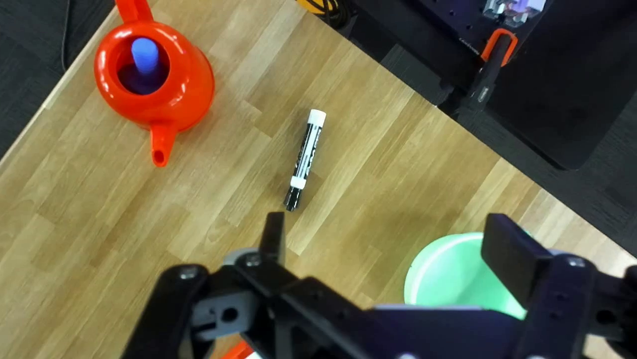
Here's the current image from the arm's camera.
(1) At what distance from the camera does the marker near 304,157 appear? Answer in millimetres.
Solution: roughly 421mm
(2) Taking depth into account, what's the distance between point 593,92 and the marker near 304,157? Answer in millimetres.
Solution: roughly 367mm
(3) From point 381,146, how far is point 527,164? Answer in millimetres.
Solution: roughly 1009mm
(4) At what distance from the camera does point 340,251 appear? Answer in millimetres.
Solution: roughly 446mm
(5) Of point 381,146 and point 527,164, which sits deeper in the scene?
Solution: point 527,164
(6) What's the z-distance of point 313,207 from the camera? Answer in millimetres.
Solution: roughly 443mm
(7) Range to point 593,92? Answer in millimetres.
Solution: roughly 451mm
